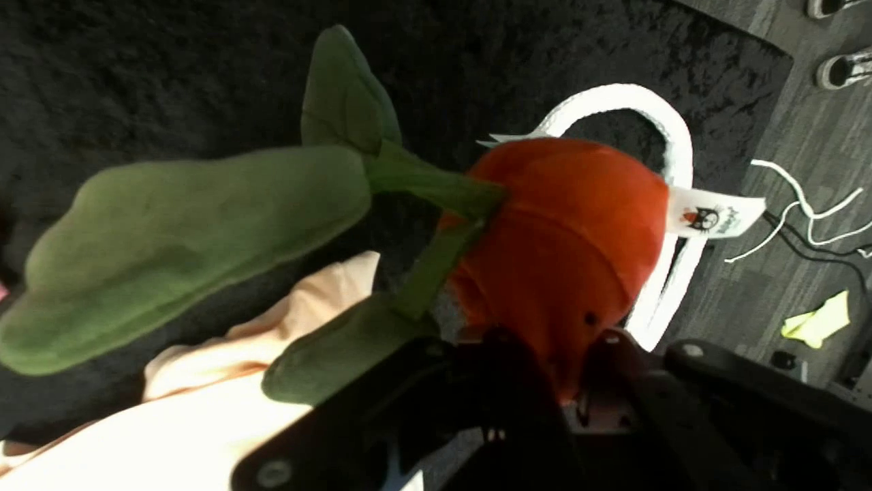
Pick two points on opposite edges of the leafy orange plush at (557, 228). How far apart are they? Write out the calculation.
Real size ~ 6.1 cm
Opposite edges: (494, 325), (611, 147)
Apparent size = sqrt((611 - 494)**2 + (325 - 147)**2) = 213 px
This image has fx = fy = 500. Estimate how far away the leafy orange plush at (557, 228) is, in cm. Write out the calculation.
Distance from the camera = focal length * real size / apparent size = 500 * 6.1 / 213 = 14.3 cm
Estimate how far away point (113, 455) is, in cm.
23.2
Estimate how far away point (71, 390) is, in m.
0.258
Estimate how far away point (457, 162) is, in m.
0.282
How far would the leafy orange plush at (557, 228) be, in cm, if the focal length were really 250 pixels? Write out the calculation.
Distance from the camera = focal length * real size / apparent size = 250 * 6.1 / 213 = 7.2 cm
